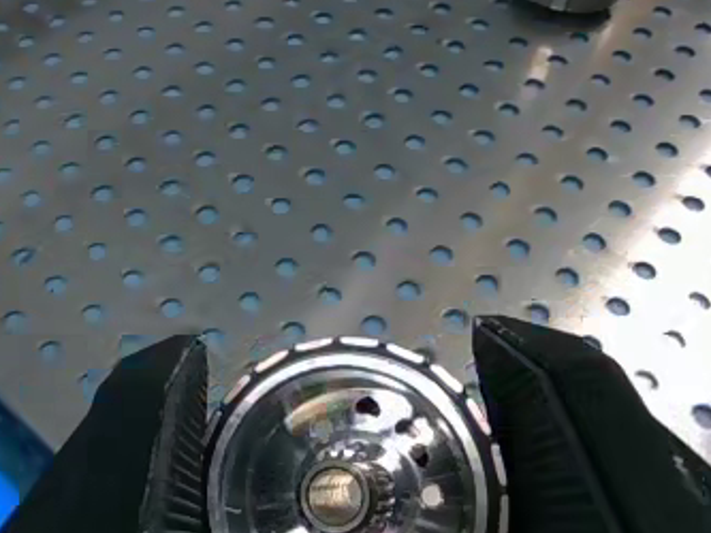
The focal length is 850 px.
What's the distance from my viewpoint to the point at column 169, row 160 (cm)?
25.6 cm
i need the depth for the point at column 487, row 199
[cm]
25.2 cm
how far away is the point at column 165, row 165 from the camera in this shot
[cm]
25.5 cm
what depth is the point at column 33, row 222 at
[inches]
9.4 in
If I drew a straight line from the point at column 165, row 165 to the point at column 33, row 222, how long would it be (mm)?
44 mm
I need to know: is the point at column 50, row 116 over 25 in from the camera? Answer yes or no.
No
